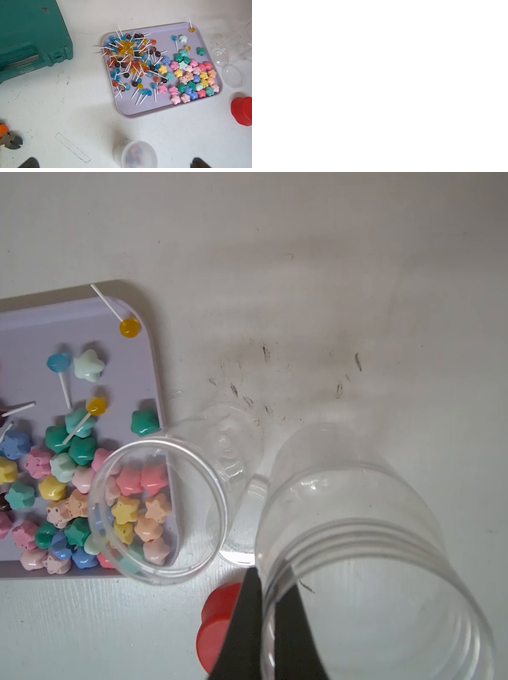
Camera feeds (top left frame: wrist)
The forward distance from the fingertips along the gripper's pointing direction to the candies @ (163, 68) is 31 centimeters.
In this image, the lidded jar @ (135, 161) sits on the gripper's right.
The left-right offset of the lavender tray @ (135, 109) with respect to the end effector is 5 centimeters to the right.
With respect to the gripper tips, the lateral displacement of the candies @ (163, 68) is 13 centimeters to the right.
